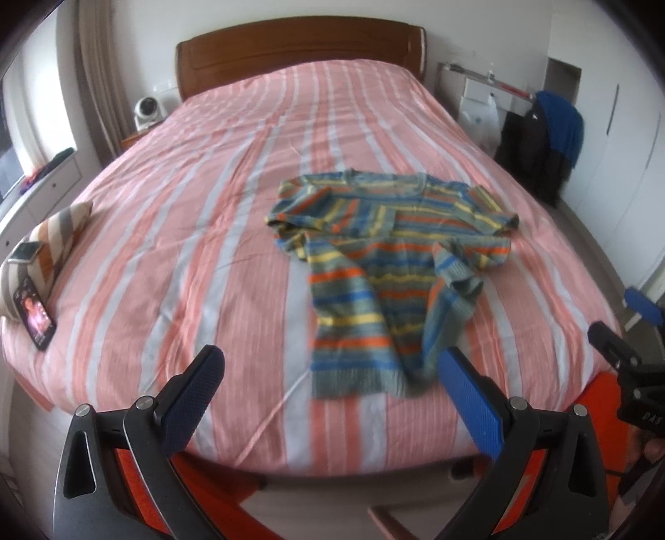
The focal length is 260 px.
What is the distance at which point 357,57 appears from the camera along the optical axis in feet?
4.183

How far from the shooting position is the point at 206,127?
2.768 ft

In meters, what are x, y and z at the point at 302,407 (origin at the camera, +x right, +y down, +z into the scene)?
(-0.029, 0.138, 0.240)

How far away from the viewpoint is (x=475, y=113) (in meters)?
1.258

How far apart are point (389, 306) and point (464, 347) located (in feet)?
0.352

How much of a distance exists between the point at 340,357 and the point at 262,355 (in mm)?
86

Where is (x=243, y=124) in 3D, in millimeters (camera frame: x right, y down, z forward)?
(-334, -579, 823)

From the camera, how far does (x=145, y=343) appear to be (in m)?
0.263

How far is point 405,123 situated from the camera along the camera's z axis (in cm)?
82.3

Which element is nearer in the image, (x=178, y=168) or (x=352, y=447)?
(x=352, y=447)

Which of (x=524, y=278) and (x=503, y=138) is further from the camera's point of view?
(x=503, y=138)

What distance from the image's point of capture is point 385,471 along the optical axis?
0.748ft

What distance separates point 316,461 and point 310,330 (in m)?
0.153

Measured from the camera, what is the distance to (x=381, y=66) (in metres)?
1.195

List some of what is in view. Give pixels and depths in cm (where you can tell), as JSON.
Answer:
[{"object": "striped cushion", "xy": [58, 237]}, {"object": "pink-and-white striped cover", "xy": [208, 233], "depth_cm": 39.9}, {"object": "lit phone", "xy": [35, 318]}]

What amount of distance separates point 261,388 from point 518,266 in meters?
0.441

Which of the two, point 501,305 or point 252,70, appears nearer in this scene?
point 501,305

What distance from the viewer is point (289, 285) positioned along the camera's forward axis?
1.068 feet
